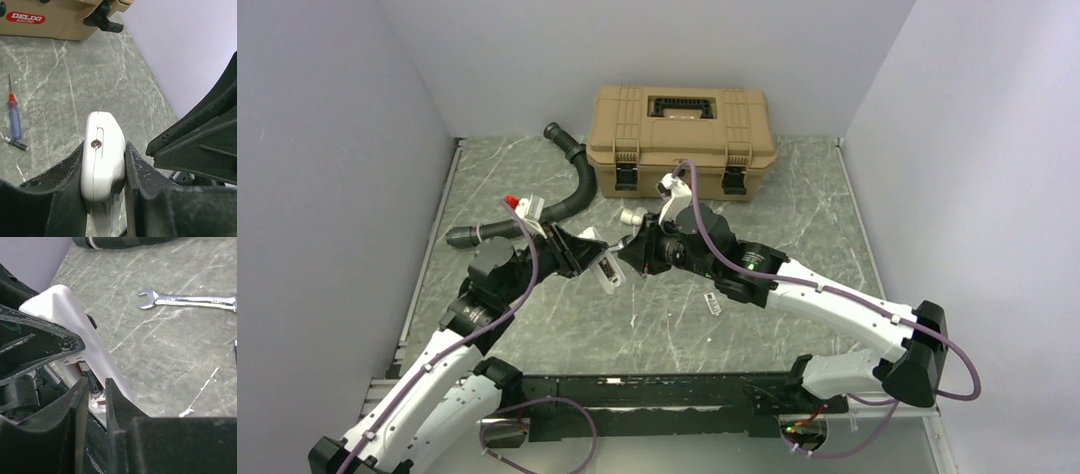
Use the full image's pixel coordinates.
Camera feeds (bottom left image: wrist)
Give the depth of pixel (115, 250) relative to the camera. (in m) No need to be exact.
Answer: 0.51
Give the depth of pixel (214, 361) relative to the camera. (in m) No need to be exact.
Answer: 0.36
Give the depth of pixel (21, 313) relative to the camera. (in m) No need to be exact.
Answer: 0.15
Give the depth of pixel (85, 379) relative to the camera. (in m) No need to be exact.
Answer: 0.14
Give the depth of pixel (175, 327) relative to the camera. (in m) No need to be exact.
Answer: 0.40
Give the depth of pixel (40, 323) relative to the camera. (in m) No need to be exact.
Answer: 0.15
